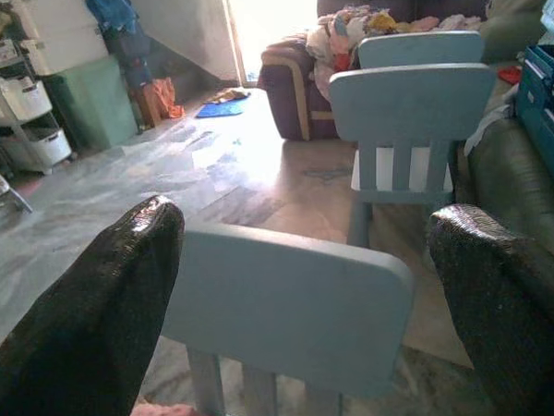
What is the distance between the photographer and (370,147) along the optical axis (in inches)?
40.26

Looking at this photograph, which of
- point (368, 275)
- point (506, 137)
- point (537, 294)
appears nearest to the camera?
point (537, 294)

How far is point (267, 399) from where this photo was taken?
53.4 cm

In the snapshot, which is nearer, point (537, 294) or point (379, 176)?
point (537, 294)

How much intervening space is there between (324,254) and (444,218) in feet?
1.006

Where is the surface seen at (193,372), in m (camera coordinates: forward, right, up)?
(0.573, -0.127, -0.248)

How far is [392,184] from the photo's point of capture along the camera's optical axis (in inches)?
42.75

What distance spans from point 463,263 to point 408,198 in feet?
3.514

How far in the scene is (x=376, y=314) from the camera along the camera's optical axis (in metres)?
0.398

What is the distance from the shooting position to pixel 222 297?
0.474 meters

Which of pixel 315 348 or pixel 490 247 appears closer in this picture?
pixel 490 247

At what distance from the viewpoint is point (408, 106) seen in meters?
0.916

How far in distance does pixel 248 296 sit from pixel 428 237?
370 mm

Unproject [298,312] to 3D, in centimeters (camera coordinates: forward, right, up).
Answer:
(43.5, 2.5, -11.9)

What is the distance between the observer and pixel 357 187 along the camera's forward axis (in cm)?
113.3

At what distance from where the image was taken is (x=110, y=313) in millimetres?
62

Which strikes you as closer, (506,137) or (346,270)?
(346,270)

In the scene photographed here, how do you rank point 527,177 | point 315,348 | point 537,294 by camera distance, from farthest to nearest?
point 527,177, point 315,348, point 537,294

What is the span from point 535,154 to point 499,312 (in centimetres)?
96.2

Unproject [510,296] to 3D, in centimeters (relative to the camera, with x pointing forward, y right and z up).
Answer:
(6.9, 4.3, -1.6)

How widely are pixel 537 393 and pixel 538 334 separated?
1.1 centimetres

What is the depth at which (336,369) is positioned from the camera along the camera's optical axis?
449 millimetres

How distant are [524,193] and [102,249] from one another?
2.980 ft
